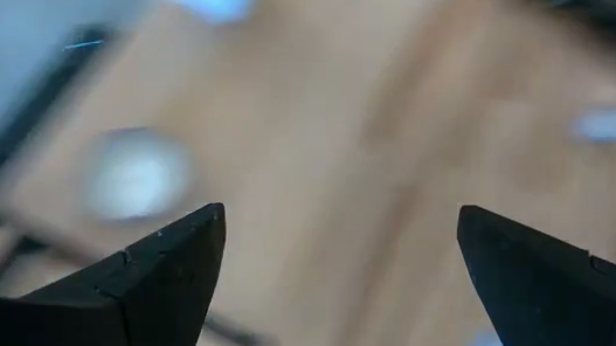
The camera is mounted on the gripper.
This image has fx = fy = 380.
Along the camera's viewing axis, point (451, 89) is 541 mm out.
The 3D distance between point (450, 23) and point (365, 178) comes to 279 mm.
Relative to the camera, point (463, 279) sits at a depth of 506 mm.
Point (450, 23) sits 557 mm from the camera.
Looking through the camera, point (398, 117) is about 510 mm away.
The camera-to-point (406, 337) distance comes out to 473 mm.
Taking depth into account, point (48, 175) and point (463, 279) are 493 mm apart.
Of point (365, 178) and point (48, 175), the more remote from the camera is point (365, 178).
